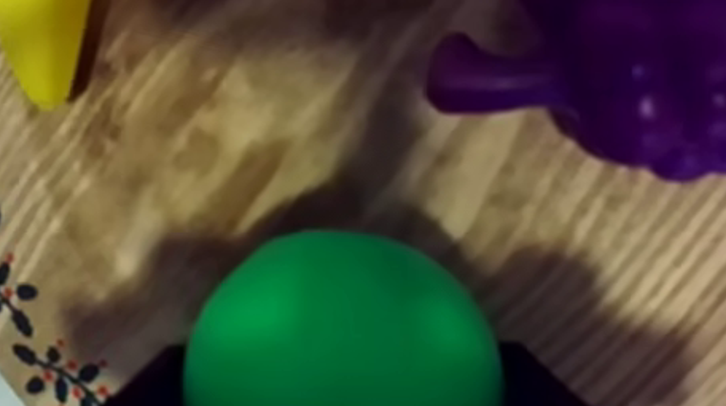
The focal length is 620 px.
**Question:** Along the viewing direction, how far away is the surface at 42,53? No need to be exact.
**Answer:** approximately 13 centimeters

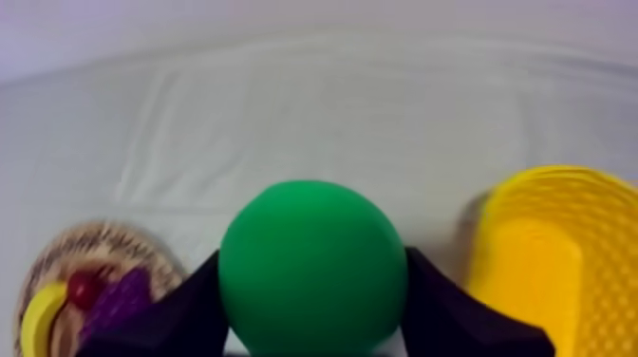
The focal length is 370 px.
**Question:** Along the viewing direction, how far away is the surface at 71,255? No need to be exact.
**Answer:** approximately 35 centimeters

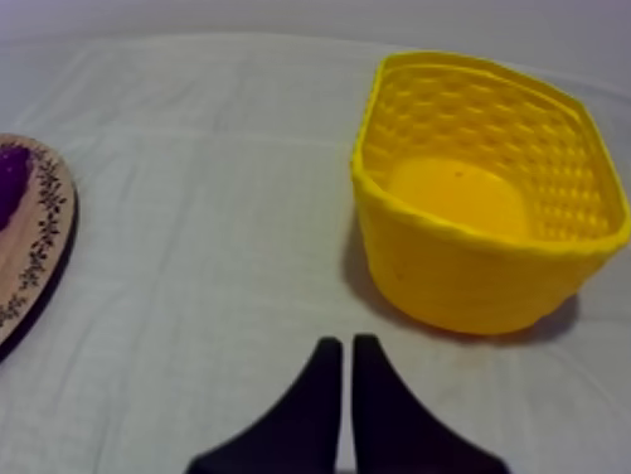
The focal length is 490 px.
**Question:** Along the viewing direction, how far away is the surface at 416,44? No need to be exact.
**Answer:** approximately 60 centimeters

